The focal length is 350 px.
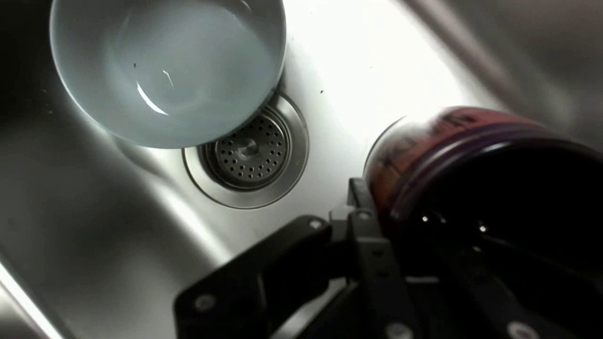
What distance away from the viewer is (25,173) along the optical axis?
33.8 centimetres

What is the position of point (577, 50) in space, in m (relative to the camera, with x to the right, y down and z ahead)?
(0.225, -0.098, 0.284)

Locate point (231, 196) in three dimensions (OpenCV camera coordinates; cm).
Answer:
(-6.9, 2.5, 32.7)

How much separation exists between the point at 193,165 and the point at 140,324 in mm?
159

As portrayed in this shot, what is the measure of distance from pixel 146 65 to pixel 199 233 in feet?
0.545

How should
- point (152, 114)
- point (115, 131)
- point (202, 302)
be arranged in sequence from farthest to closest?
point (152, 114)
point (115, 131)
point (202, 302)

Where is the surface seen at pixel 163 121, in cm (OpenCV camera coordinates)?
(-12.8, -4.5, 31.6)

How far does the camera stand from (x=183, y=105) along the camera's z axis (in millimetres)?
325

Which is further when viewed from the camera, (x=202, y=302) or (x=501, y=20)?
(x=501, y=20)

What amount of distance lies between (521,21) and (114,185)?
0.393 m

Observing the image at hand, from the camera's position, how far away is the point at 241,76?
32.3 centimetres

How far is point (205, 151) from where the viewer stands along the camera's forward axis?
32.9cm

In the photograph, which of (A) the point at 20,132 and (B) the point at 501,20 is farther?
(A) the point at 20,132

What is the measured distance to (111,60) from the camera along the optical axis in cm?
31.1

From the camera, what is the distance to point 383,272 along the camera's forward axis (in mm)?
91

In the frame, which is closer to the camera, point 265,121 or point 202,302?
point 202,302

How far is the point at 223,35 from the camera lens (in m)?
0.326

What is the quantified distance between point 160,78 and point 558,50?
0.349 metres

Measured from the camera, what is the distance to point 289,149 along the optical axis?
1.073ft

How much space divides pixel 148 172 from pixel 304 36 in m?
0.198

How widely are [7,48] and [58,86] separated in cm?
5.6

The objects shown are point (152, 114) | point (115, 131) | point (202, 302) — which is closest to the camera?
point (202, 302)

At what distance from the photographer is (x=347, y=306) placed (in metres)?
0.089
